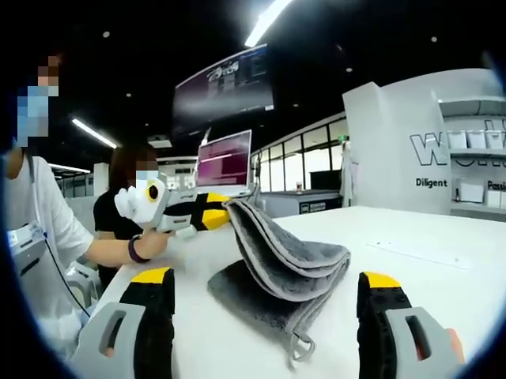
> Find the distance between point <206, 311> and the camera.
0.174m.
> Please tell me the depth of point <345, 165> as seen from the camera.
2.436m.
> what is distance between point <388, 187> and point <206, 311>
2.781m.
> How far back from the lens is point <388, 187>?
2.060m.
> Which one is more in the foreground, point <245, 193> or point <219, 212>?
Point <219, 212>.
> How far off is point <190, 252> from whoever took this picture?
0.379m.
